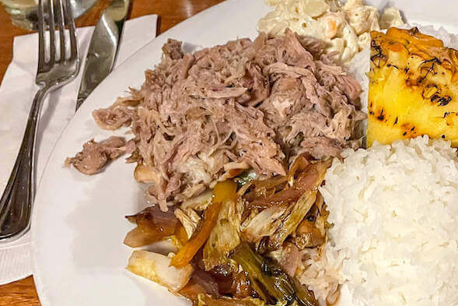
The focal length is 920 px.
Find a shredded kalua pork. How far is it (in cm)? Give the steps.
Pixel: (229, 114)
Edge pixels: (68, 159), (360, 89)
Apparent size = sqrt((360 - 68)**2 + (159 - 89)**2) = 300 px
Physical size ~ 15.0 cm
Depth = focal length * physical size / apparent size = 920 * 15.0 / 300 = 46.0 cm
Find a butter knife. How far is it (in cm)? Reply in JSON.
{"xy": [103, 46], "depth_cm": 55.5}
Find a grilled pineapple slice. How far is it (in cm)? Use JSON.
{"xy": [437, 102], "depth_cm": 42.0}
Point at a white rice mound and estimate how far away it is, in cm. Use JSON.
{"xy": [409, 226], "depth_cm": 40.4}
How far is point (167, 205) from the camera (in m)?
0.45
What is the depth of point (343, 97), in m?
0.47
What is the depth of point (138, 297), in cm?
40.8
